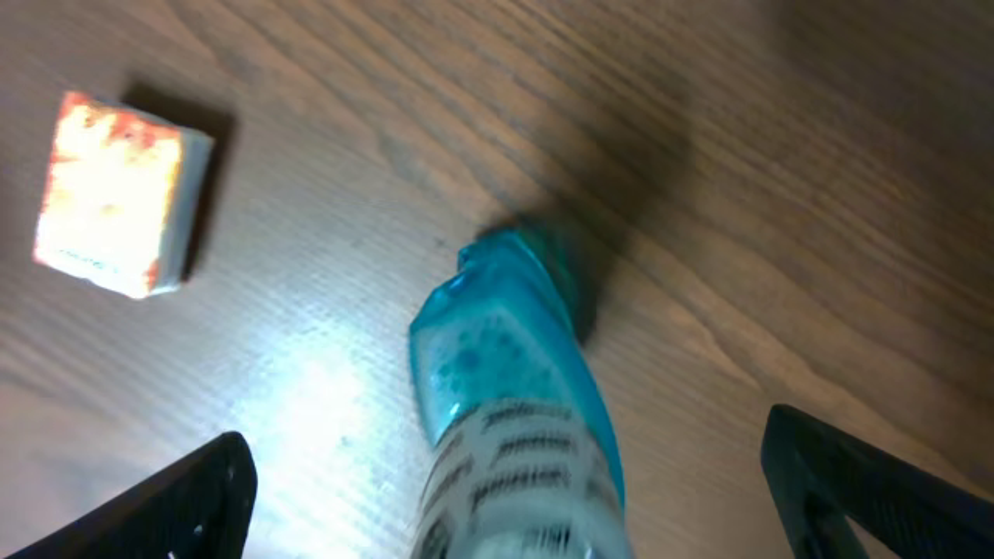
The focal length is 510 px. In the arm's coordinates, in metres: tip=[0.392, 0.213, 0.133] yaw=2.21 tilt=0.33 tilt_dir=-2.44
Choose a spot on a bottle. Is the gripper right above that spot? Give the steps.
Bottle: pixel (522, 499)
Where the gripper would land: (500, 323)
Gap right in the image ≈ 0.005 m
Gap up in the image ≈ 0.008 m, ignoring height (the point only appears below the landing spot because of the viewpoint)
Image right, in the arm's axes = (cos(yaw), sin(yaw)) = (cos(2.21), sin(2.21)) = (-0.597, 0.803)
Image up, in the arm's axes = (-sin(yaw), cos(yaw)) = (-0.803, -0.597)
Move = gap right × image right + gap up × image up = 0.005 × (-0.597, 0.803) + 0.008 × (-0.803, -0.597) = (-0.009, -0.001) m
Target = tip + move = (0.392, 0.213) + (-0.009, -0.001) = (0.383, 0.212) m
Distance to move = √((-0.009)² + (-0.001)²) = 0.009 m
Lined up (within 0.02 m)? 0.009 < 0.02, so yes
